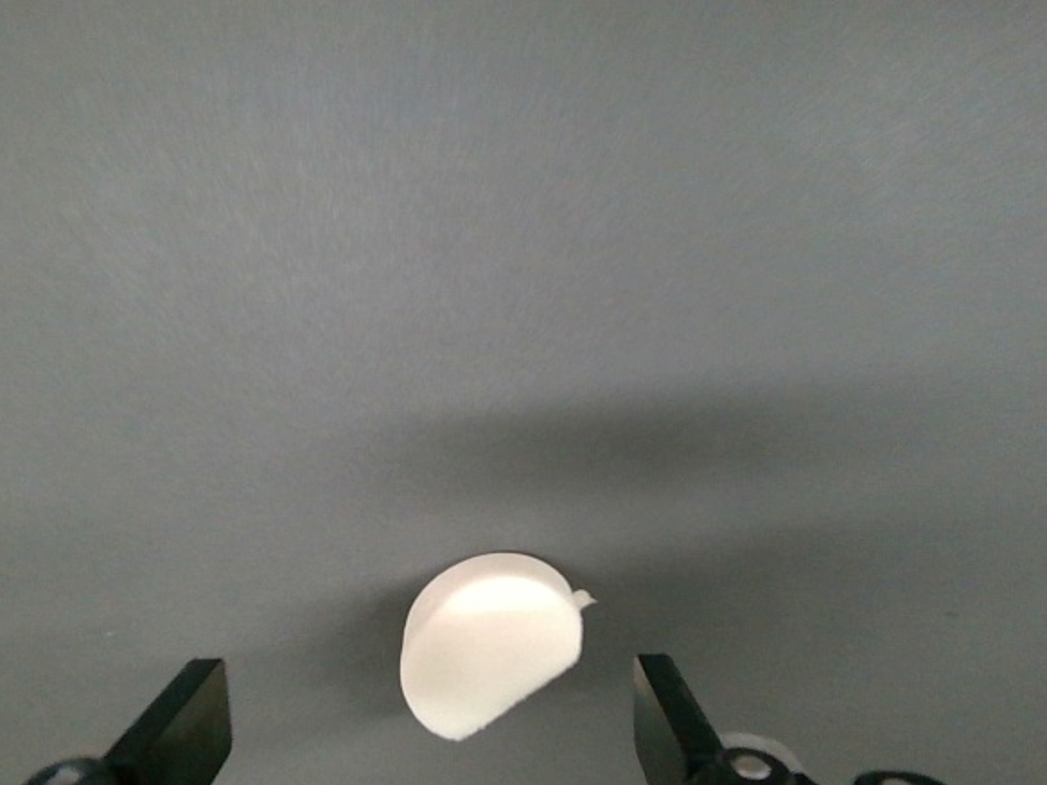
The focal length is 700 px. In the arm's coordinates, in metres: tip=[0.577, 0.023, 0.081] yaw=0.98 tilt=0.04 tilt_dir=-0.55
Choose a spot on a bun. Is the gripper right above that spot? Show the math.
Bun: at (491, 642)
Spot straight below the gripper: (447, 592)
Error right in the picture: about 0.014 m
Error up in the picture: about -0.014 m
Picture right, in the arm's axes = (cos(yaw), sin(yaw)) = (cos(0.98), sin(0.98)) = (0.557, 0.830)
Picture up, in the arm's axes = (-sin(yaw), cos(yaw)) = (-0.830, 0.557)
Move = error right * picture right + error up * picture up = 0.014 * (0.557, 0.830) + (-0.014) * (-0.830, 0.557) = (0.019, 0.004) m
Target = tip + move = (0.577, 0.023) + (0.019, 0.004) = (0.596, 0.027) m
Distance to move = sqrt(0.019^2 + 0.004^2) = 0.019 m
Lined up (within 0.02 m)? 0.019 < 0.02, so yes
